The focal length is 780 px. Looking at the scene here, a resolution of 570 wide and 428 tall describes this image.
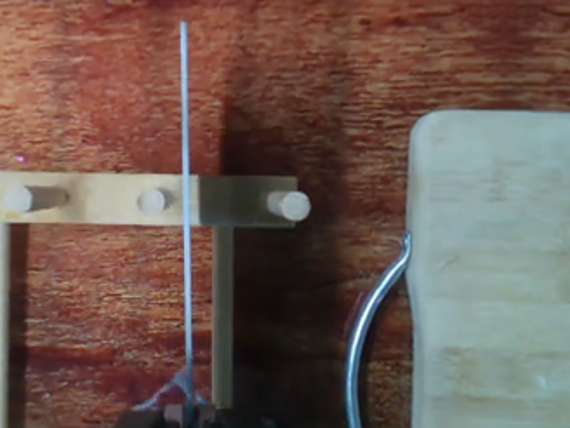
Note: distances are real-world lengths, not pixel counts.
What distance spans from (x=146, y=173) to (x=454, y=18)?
0.151 m

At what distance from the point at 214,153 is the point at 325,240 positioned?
0.203 ft

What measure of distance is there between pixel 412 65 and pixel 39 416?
223 millimetres

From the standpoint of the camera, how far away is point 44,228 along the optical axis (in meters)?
0.331

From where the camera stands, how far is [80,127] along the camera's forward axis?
0.334 metres

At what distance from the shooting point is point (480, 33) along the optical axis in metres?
0.354

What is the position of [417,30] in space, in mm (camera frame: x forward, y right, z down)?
(351, 58, -80)

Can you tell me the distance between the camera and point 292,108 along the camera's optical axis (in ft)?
1.132

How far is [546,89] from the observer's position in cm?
35.8

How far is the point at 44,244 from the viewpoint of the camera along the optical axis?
0.331 m

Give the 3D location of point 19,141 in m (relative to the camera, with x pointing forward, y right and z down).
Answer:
(0.331, -0.115, -0.031)

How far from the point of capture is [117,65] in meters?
0.336

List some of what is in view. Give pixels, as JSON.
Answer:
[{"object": "thin silver knife blade", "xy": [186, 213]}]

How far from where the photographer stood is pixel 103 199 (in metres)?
0.316

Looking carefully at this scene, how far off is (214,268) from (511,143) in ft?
0.442
